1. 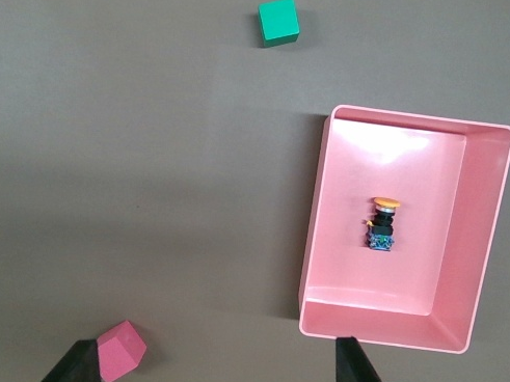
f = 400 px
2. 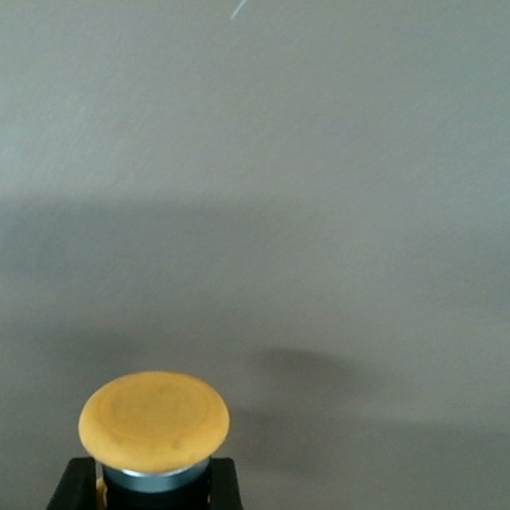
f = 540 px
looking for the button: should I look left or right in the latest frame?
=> Left.
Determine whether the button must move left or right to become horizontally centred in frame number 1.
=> Left.
